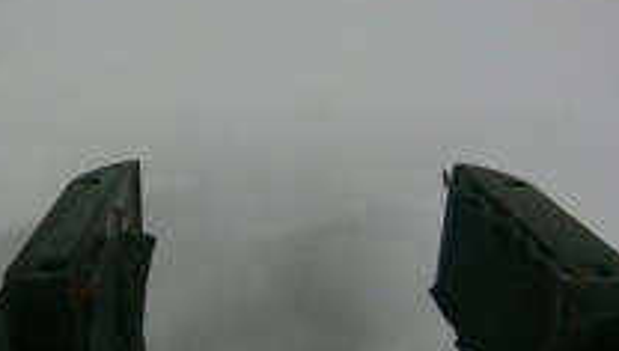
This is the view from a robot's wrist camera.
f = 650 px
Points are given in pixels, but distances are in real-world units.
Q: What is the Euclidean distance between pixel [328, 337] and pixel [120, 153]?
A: 61 millimetres or so.
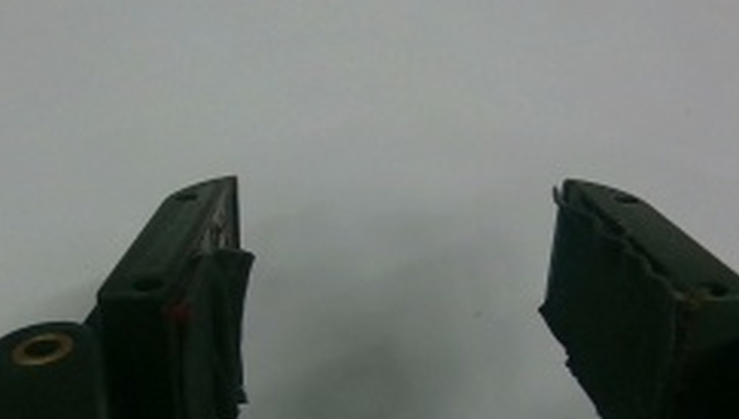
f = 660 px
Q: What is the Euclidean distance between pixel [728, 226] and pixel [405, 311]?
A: 81 millimetres or so.
